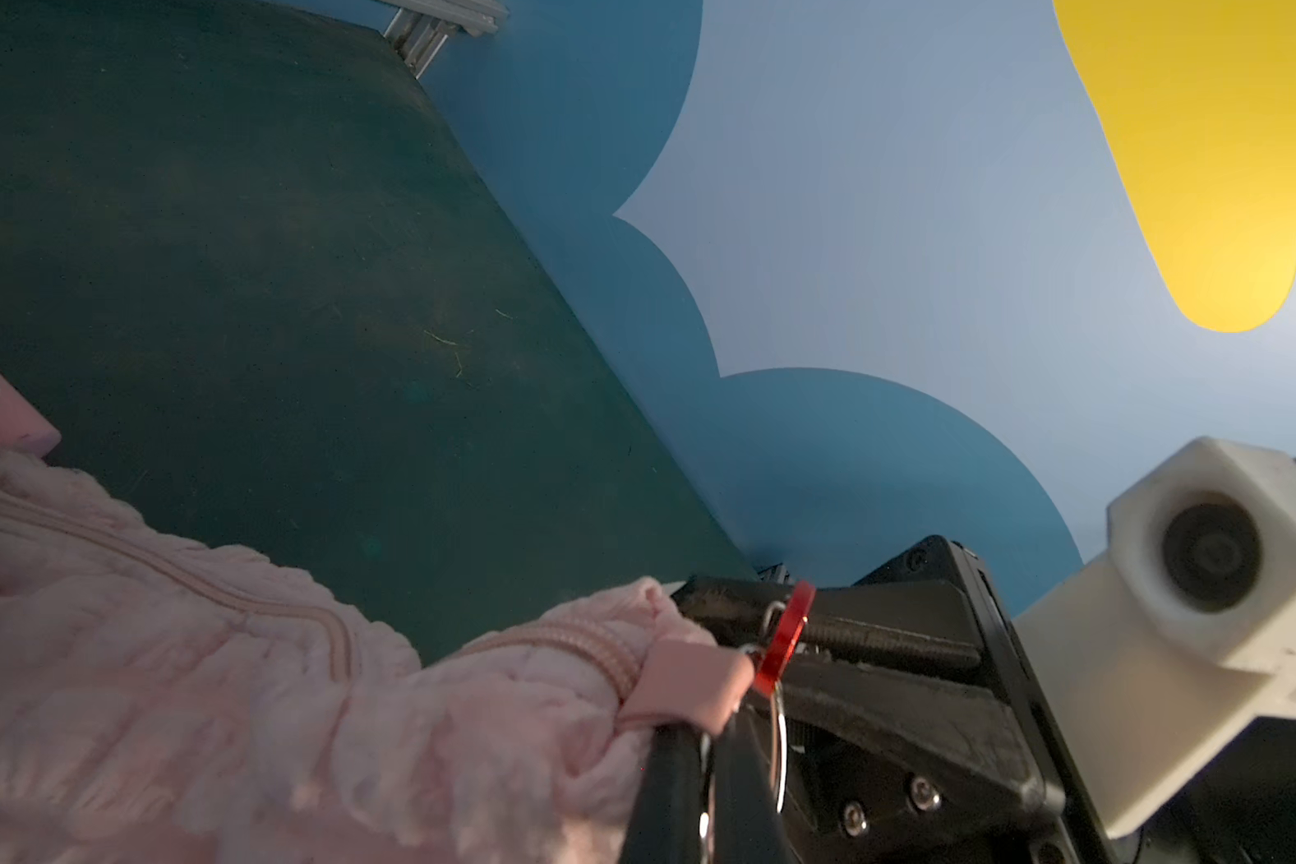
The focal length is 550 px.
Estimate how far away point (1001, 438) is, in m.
0.585
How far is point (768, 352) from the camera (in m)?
0.615
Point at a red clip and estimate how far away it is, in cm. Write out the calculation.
Position in the image: (797, 612)
Edges: (760, 693), (810, 583)
Span in the image = sqrt((810 - 760)^2 + (693 - 583)^2) = 121 px
Physical span: about 2.4 cm
Depth = focal length * physical span / span in the image = 550 * 2.4 / 121 = 10.9 cm
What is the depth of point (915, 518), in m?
0.645
